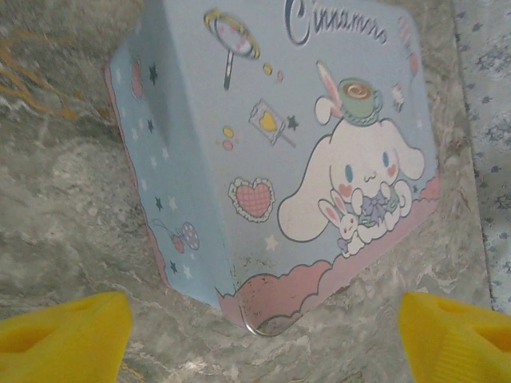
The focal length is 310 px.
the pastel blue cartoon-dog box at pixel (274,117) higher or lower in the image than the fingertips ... higher
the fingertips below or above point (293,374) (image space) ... above
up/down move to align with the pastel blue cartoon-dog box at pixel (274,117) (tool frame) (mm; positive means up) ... 47
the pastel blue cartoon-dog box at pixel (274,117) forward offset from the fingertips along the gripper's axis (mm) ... 46
